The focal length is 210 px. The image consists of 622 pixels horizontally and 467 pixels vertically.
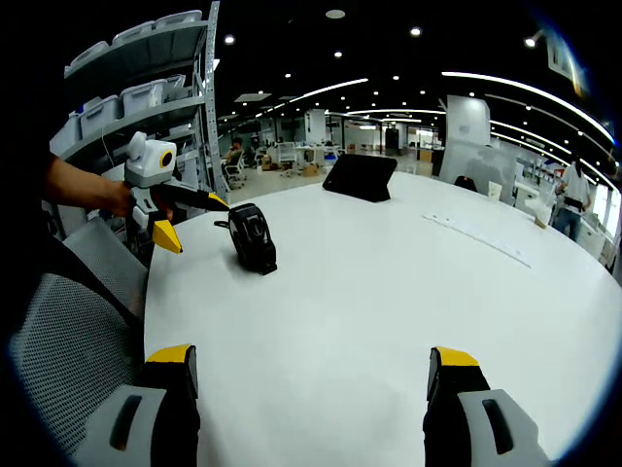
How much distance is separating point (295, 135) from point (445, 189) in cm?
573.4

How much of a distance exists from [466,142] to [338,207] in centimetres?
93.8

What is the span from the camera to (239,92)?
400.5 centimetres

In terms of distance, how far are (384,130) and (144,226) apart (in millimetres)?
6091

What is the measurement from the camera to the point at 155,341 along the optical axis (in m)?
0.17

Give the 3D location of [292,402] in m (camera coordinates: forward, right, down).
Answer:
(0.130, -0.018, 0.124)

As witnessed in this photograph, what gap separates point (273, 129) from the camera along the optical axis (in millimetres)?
5227

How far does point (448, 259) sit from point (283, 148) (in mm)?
5105

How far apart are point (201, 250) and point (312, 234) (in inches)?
8.45

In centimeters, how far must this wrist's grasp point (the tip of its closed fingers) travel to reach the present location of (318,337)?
6.9

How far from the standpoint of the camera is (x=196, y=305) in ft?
0.76

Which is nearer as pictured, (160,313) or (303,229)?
(160,313)

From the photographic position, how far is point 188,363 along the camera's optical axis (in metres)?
0.08

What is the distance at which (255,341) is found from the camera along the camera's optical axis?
0.608 ft

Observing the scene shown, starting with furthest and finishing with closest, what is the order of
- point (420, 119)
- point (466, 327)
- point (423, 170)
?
point (420, 119)
point (423, 170)
point (466, 327)

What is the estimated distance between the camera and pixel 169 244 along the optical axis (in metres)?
0.18

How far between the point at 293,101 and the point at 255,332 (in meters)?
6.39

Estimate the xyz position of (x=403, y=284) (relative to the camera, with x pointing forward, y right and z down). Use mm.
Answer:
(243, 115, 48)

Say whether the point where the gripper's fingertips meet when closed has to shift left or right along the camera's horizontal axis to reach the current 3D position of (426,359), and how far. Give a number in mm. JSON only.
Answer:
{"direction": "right", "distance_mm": 101}

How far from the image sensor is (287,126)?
17.333 ft

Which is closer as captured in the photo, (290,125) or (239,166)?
(239,166)

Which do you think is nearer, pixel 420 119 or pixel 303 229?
pixel 303 229

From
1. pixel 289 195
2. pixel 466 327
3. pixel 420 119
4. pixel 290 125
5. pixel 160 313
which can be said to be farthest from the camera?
pixel 290 125

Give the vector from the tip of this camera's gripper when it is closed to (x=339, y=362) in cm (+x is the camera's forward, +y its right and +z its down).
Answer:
(3.7, 1.9, 4.1)

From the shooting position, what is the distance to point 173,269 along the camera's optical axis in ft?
1.00

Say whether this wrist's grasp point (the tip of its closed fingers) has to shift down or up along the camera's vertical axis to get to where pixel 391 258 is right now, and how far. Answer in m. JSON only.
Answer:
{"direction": "up", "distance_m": 0.045}

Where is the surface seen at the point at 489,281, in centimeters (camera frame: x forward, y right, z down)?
(22.3, 26.3, 5.2)
